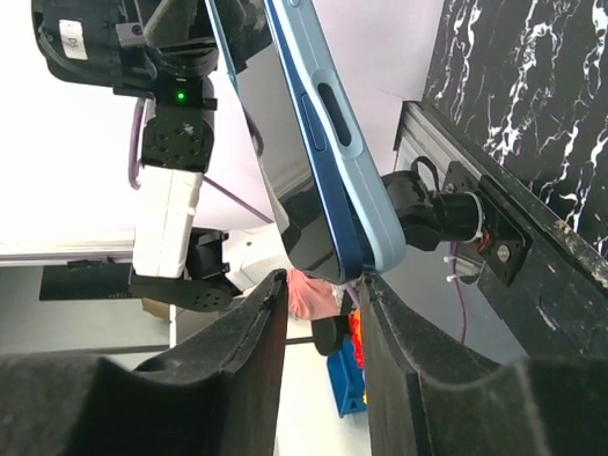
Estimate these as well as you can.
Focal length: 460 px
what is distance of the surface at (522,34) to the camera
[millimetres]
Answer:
Looks like 478 millimetres.
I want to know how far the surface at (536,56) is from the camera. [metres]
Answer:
It's roughly 0.457 metres from the lens.
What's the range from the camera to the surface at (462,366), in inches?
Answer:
Somewhere near 2.8 inches.
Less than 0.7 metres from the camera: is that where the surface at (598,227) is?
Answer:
yes
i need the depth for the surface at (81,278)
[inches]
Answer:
Close to 37.0 inches.
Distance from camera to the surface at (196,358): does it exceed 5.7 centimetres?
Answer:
yes
